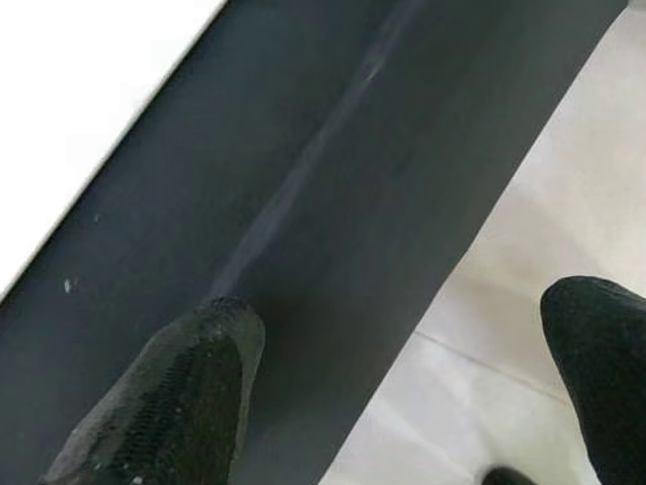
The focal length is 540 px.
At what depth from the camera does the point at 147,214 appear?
0.421 ft

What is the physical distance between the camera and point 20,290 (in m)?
0.136

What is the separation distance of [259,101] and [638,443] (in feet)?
0.330

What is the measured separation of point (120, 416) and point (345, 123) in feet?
0.251

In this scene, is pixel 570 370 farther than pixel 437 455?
No

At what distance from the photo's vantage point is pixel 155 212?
5.03 inches

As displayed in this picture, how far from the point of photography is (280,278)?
0.122 m

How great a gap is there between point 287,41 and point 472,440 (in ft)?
1.976

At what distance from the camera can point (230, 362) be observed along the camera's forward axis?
0.084 m

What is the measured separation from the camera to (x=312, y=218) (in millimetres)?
122

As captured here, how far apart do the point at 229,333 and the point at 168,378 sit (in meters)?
0.016

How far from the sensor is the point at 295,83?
125mm

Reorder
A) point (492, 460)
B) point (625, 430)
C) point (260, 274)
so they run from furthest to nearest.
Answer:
point (492, 460) → point (260, 274) → point (625, 430)

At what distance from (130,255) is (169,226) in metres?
0.012

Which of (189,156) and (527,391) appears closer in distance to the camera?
(189,156)

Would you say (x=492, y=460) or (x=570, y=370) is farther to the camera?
(x=492, y=460)

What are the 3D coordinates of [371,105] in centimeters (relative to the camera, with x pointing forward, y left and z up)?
(12.1, -1.1, 3.1)

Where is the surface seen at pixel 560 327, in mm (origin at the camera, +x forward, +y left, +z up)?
(92, -42, -15)

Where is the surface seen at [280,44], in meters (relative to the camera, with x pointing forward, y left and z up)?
(0.130, 0.010, 0.047)

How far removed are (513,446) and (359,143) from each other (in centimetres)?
58.8

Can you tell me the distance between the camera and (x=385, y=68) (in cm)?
12.1

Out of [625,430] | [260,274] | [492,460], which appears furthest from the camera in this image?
[492,460]

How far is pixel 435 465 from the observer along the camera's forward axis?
0.640m
